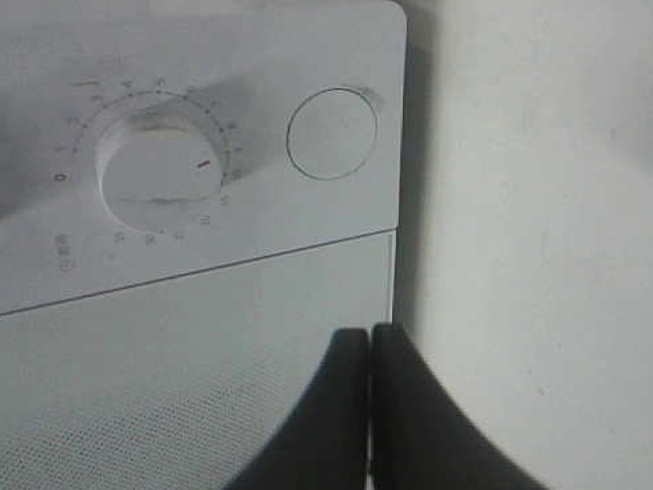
Pixel [303, 338] or the round button @ [331, 131], which one's closer?
the round button @ [331, 131]
Is pixel [30, 445] less than 400 millimeters from the camera?
yep
Give the 3D distance separating pixel [558, 288] and pixel [438, 155]. Answer in millimetres.
81 millimeters
Camera distance of pixel [6, 15] in millimetres?
199 millimeters
Pixel [475, 68]: more than 100 millimeters from the lens or not?
yep
Which is farther out, pixel [438, 155] or pixel [558, 288]?
pixel [438, 155]
Looking at this photo, what's the depth of pixel [491, 27] in millimetres?
209 millimeters
what is distance between the round button @ [331, 131] and pixel [303, 338]
Answer in millimetres.
93 millimeters
